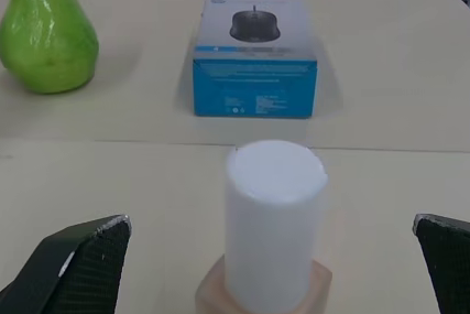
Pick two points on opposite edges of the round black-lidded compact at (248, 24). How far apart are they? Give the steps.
Actual size ≈ 3.3 cm
Opposite edges: (232, 24), (276, 24)
Apparent size = 276 - 232 = 44 px
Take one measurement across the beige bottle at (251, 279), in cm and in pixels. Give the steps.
Actual size ≈ 3.7 cm
Opposite edges: (211, 270), (326, 297)
Apparent size = sqrt((326 - 211)^2 + (297 - 270)^2) = 118 px
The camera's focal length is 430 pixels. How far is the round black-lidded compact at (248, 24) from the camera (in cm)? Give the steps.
Distance from the camera = focal length * actual size / apparent size = 430 * 3.3 / 44 = 32.2 cm
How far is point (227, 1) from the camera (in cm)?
34.4
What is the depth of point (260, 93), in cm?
29.5
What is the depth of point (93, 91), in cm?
33.1
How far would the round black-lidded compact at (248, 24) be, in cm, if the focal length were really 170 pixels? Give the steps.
Distance from the camera = focal length * actual size / apparent size = 170 * 3.3 / 44 = 12.8 cm
